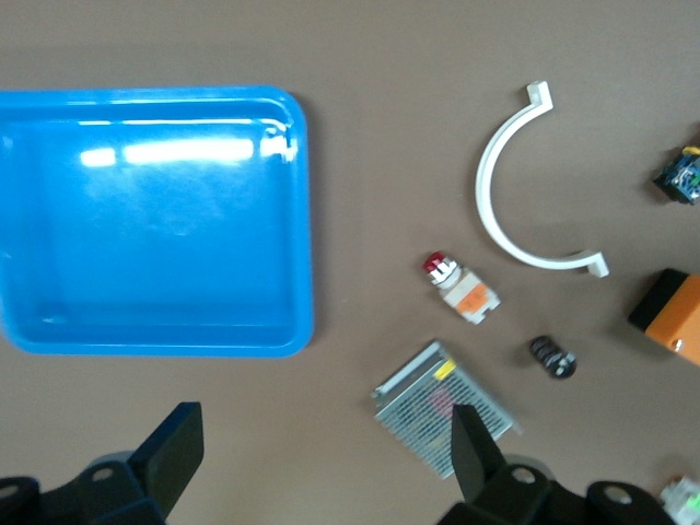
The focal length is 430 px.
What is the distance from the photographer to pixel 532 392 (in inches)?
18.73

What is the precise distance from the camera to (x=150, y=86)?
1.333 feet

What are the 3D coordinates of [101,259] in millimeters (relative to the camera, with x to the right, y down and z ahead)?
(-270, -8, 451)

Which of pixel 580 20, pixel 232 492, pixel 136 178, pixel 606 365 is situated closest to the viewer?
pixel 580 20

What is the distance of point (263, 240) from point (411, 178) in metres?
0.164

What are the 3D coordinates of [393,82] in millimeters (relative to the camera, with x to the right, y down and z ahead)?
(38, -175, 400)

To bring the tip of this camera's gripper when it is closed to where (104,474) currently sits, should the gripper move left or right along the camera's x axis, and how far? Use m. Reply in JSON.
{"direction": "left", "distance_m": 0.051}

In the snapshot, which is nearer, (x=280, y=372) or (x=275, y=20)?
(x=275, y=20)

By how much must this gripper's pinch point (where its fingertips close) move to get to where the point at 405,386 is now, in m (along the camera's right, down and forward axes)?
(0.065, 0.063, 0.282)

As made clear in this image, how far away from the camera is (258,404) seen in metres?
0.490

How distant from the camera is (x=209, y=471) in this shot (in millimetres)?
515

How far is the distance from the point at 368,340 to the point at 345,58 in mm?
286

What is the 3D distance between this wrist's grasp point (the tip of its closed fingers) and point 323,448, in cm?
37.2

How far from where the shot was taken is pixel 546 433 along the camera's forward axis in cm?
48.9

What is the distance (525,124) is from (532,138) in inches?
0.60

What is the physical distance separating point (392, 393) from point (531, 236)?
0.717 feet

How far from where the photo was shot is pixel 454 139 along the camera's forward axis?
1.349 ft

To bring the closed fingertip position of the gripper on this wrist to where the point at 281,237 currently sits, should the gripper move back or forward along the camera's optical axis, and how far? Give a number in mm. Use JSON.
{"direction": "forward", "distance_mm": 275}

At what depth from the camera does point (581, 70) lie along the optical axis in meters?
0.392

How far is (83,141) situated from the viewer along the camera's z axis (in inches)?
16.58

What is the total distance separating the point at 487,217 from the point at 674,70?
0.709ft

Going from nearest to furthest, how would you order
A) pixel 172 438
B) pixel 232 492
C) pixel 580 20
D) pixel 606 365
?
pixel 172 438 → pixel 580 20 → pixel 606 365 → pixel 232 492

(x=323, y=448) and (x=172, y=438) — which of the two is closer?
(x=172, y=438)

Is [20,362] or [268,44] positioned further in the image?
[20,362]

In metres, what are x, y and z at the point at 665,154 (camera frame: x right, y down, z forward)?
(0.304, -0.110, 0.409)

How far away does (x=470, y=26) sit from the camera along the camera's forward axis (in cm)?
38.6

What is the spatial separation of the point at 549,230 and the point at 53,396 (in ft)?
1.933
